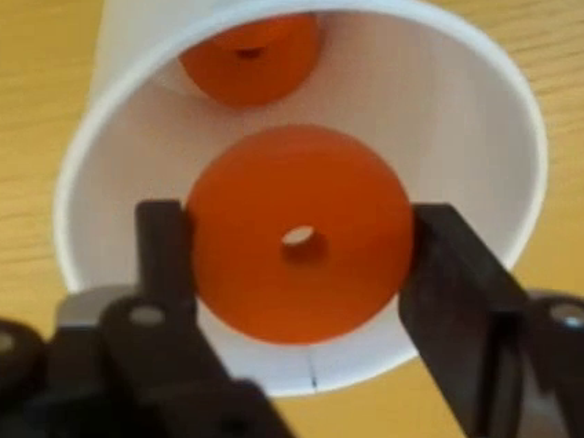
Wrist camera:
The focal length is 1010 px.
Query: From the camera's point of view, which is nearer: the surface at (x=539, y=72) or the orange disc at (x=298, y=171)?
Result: the orange disc at (x=298, y=171)
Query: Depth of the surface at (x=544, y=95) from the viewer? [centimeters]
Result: approximately 31.6 cm
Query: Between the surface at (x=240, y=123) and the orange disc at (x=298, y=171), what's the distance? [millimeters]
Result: approximately 122 mm
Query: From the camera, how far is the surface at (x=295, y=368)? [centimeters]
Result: approximately 20.8 cm
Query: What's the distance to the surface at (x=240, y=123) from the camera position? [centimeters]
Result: approximately 27.7 cm
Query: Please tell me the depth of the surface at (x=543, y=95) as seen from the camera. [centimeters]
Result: approximately 31.6 cm
